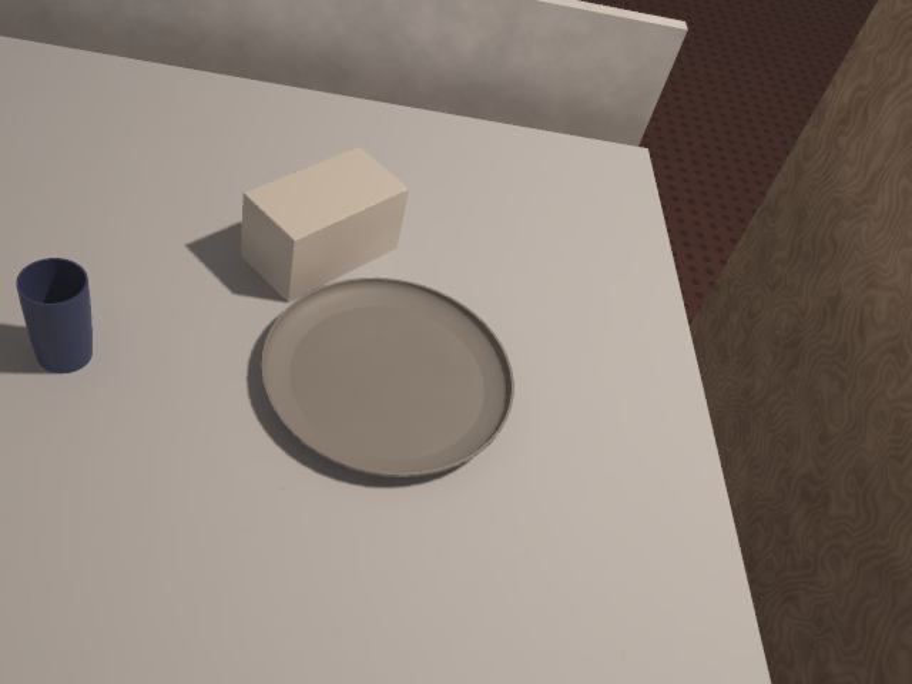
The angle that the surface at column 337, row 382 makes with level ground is 0°.
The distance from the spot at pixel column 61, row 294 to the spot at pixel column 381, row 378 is 283 millimeters.
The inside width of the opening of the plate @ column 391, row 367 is 226 millimeters.
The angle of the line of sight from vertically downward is 43°.
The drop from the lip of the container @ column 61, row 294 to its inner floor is 84 millimeters.
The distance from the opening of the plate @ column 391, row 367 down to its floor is 15 millimeters.
